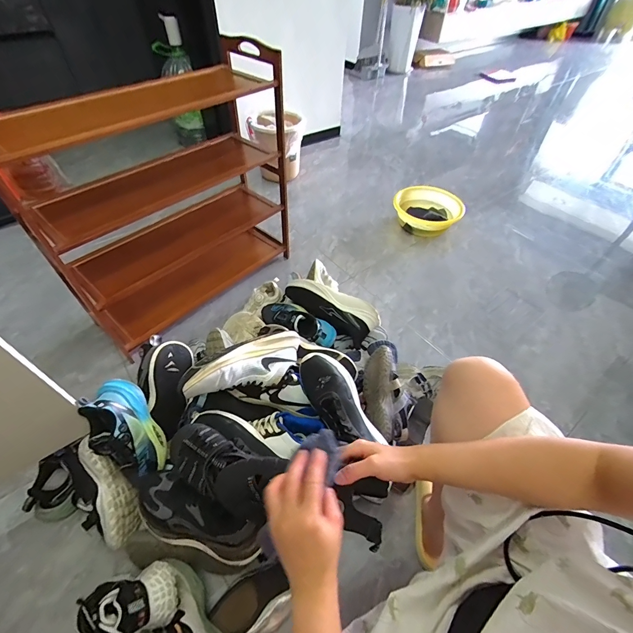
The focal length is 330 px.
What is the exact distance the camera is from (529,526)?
16.69 inches

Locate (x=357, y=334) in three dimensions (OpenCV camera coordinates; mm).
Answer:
(111, 48, 889)

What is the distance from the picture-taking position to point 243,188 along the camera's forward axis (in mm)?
1162

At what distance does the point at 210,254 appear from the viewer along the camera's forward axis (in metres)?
1.172

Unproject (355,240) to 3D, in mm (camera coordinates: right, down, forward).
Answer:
(160, -309, 1347)

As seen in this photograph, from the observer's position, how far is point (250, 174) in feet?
5.321

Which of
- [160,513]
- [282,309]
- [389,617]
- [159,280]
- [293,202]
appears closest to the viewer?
[389,617]

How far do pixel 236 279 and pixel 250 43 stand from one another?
68.6cm

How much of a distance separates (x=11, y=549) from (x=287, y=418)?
62.3 centimetres

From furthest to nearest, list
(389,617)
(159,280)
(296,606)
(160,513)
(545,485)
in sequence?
(159,280)
(160,513)
(389,617)
(545,485)
(296,606)

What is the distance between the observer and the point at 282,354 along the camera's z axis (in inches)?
29.80

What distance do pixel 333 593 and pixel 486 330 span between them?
0.934 metres

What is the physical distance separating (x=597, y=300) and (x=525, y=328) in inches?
13.39

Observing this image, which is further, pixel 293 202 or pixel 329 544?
pixel 293 202

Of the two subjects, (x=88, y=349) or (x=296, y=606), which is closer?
(x=296, y=606)

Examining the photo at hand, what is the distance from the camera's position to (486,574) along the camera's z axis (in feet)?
1.402

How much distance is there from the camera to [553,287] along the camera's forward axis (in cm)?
119.5

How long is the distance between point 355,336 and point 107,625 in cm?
71.9

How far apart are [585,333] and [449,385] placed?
914 mm

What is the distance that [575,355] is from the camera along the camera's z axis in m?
1.014

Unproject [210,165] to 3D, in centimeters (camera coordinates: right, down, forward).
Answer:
(-33.1, -47.0, 102.9)

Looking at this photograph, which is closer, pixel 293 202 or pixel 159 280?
pixel 159 280

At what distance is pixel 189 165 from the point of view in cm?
102.7
